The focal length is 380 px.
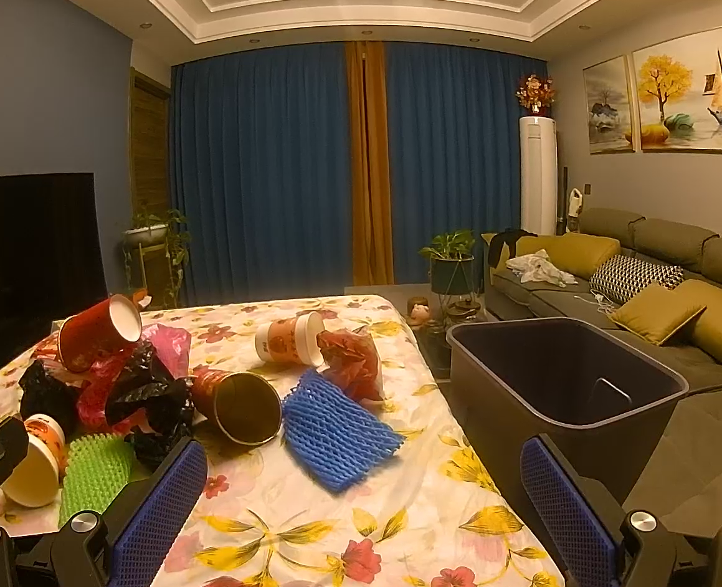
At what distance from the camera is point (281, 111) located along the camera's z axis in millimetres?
3123

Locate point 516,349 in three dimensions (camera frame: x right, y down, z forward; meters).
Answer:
(0.204, 0.071, 0.475)

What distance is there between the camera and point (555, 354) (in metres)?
0.479

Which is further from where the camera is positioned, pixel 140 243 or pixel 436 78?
pixel 436 78

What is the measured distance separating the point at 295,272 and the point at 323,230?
449 mm

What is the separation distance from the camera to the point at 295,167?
324.8cm

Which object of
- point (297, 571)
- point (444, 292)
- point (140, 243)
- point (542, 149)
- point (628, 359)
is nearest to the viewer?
point (297, 571)

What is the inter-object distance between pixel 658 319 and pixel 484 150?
2415 mm

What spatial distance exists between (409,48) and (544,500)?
3788mm

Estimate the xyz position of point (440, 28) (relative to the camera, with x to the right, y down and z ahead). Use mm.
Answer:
(665, -2283, 2677)

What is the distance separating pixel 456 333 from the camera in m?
0.454

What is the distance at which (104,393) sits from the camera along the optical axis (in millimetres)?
327

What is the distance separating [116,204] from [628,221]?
11.470 ft

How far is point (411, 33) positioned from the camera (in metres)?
2.821

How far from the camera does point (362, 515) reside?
261 mm

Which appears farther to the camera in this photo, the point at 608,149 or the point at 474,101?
the point at 474,101

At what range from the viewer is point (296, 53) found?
9.836 feet

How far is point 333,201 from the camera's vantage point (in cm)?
334.0

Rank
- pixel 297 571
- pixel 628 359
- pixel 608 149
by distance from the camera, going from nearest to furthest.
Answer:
pixel 297 571, pixel 628 359, pixel 608 149

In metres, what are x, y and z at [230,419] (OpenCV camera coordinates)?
(-0.130, 0.122, 0.351)

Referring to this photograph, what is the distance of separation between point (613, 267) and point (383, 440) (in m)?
2.327

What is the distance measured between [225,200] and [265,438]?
10.680ft

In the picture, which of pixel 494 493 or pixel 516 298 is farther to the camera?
pixel 516 298
